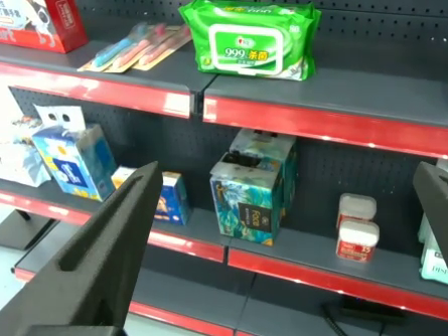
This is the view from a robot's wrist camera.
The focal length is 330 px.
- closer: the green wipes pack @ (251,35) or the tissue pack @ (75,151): the green wipes pack
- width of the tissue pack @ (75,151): 15 centimeters
